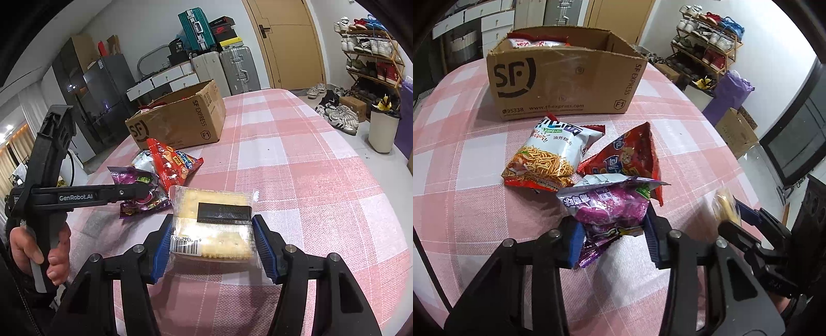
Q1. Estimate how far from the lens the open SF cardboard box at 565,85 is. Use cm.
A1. Roughly 20.0cm

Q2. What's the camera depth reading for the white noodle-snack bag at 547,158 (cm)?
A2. Roughly 14.6cm

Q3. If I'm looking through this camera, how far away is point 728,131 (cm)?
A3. Roughly 127.5cm

